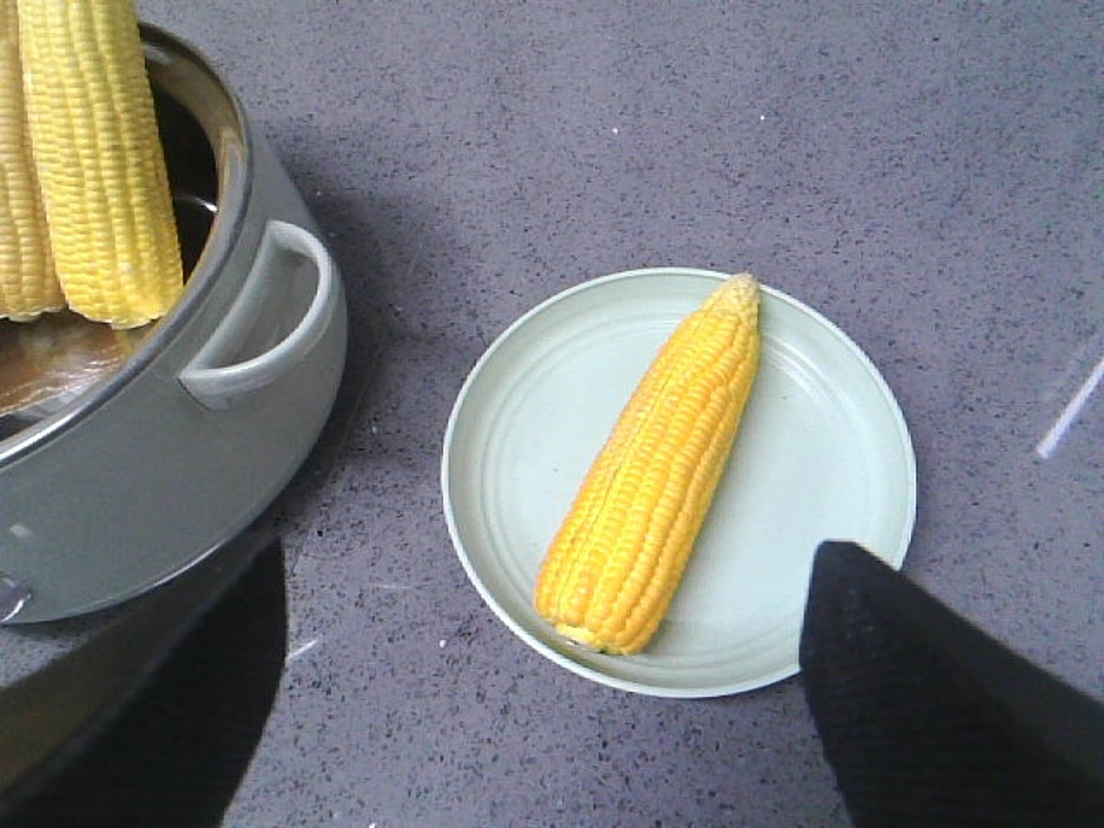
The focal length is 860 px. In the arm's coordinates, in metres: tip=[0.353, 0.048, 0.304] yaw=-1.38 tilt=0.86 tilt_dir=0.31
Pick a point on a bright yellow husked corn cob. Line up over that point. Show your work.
Bright yellow husked corn cob: at (623, 544)
Going straight down, the gripper lands at: (627, 756)
Offset right in the picture ≈ 0.003 m
Offset up in the picture ≈ 0.070 m
Picture right, in the arm's axes = (cos(yaw), sin(yaw)) = (cos(-1.38), sin(-1.38)) = (0.190, -0.982)
Picture up, in the arm's axes = (-sin(yaw), cos(yaw)) = (0.982, 0.190)
Move = offset right × picture right + offset up × picture up = 0.003 × (0.190, -0.982) + 0.070 × (0.982, 0.190) = (0.069, 0.010) m
Goal = tip + move = (0.353, 0.048) + (0.069, 0.010) = (0.422, 0.058) m
Length of the move = √(0.069² + 0.010²) = 0.070 m
Lined up already (within 0.02 m)? 0.070 ≥ 0.02, so no
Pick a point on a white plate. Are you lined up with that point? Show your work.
White plate: at (821, 464)
Going straight down, the gripper lands at: (627, 756)
Offset right in the picture ≈ 0.088 m
Offset up in the picture ≈ 0.115 m
Picture right, in the arm's axes = (cos(yaw), sin(yaw)) = (cos(-1.38), sin(-1.38)) = (0.190, -0.982)
Picture up, in the arm's axes = (-sin(yaw), cos(yaw)) = (0.982, 0.190)
Move = offset right × picture right + offset up × picture up = 0.088 × (0.190, -0.982) + 0.115 × (0.982, 0.190) = (0.130, -0.065) m
Goal = tip + move = (0.353, 0.048) + (0.130, -0.065) = (0.483, -0.017) m
Length of the move = √(0.130² + (-0.065)²) = 0.145 m
Lined up (within 0.02 m)? 0.145 ≥ 0.02, so no
